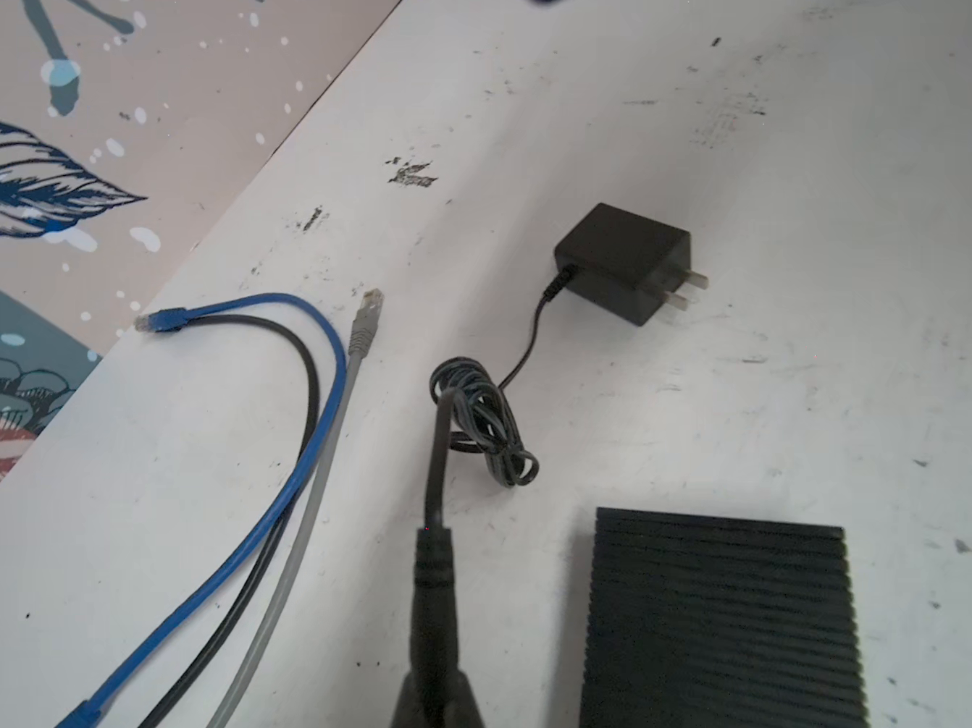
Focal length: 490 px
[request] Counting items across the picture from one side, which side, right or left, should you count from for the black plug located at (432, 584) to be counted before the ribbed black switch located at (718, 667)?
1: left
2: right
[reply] 1
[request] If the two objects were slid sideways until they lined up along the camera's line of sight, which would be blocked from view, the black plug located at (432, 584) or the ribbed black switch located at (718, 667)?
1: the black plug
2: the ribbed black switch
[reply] 2
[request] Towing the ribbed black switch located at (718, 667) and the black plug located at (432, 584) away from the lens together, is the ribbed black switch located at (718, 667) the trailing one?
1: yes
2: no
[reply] 2
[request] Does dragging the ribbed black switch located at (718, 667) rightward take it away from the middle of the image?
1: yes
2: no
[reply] 1
